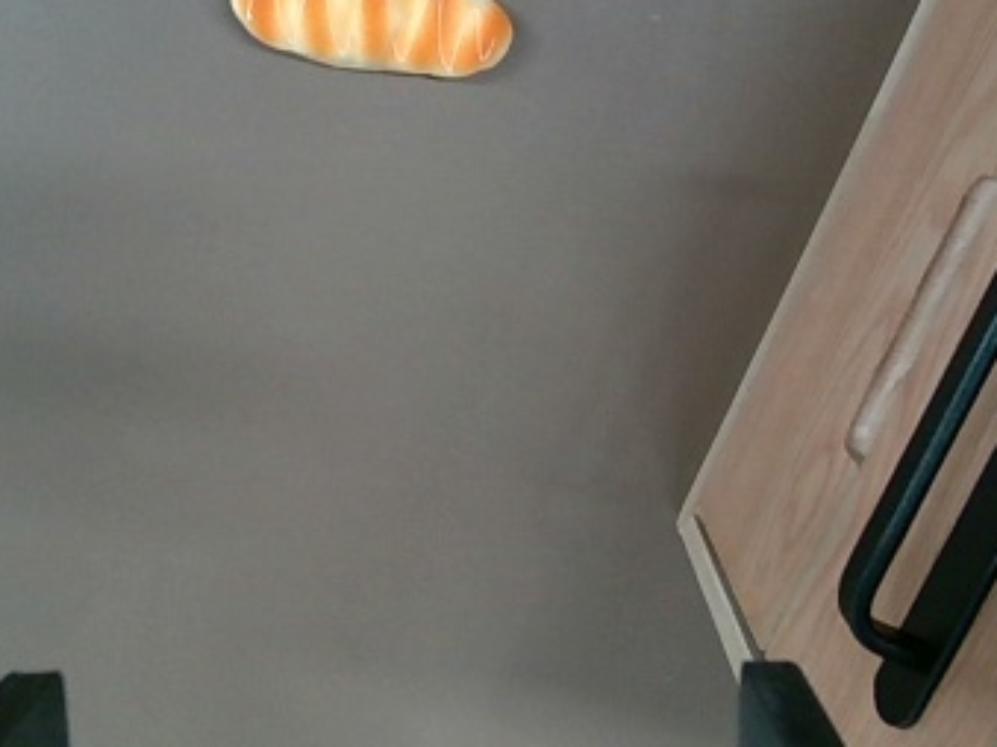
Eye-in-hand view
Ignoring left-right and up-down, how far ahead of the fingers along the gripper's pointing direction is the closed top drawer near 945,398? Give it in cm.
18.9
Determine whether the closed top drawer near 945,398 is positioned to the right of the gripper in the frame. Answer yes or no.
yes
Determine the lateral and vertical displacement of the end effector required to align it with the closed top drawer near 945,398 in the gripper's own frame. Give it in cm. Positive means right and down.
15.8, 2.1
